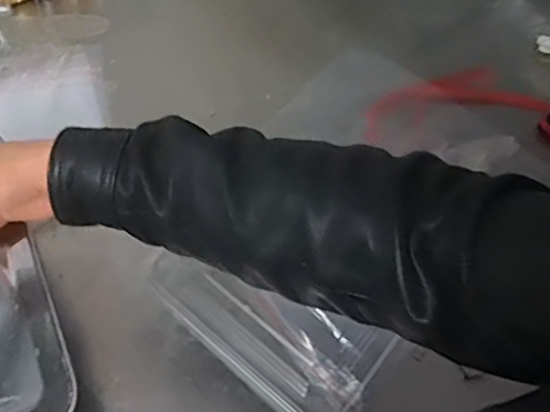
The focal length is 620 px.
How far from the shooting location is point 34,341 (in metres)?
0.404

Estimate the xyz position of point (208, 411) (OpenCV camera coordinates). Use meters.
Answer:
(-0.058, 0.167, 0.526)

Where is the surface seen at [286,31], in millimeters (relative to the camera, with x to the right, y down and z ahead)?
(14, -246, 864)

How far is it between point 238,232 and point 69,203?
0.106m

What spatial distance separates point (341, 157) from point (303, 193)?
30 millimetres

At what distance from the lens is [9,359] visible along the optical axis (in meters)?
0.390

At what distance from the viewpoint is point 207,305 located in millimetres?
551

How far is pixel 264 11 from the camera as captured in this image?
2.950 feet

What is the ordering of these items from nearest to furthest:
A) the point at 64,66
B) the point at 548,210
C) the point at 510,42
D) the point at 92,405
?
1. the point at 548,210
2. the point at 92,405
3. the point at 64,66
4. the point at 510,42

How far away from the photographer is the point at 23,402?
1.277 ft

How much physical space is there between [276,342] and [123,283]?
5.57 inches

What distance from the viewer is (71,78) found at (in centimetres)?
63.3

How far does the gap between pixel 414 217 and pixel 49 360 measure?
0.808 ft

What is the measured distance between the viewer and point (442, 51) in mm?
728

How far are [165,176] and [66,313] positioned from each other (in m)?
0.240

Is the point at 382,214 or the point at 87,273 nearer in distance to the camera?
the point at 382,214

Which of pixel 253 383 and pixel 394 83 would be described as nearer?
pixel 253 383

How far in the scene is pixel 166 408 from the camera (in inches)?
20.48

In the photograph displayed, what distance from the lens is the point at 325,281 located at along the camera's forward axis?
34.1cm

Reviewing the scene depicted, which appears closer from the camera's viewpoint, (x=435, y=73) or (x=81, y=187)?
(x=81, y=187)

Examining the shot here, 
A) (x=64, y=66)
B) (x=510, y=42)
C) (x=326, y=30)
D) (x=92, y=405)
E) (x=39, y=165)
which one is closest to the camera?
(x=39, y=165)

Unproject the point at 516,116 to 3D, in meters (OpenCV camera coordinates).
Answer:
(0.246, -0.096, 0.685)

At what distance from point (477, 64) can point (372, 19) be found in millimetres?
127
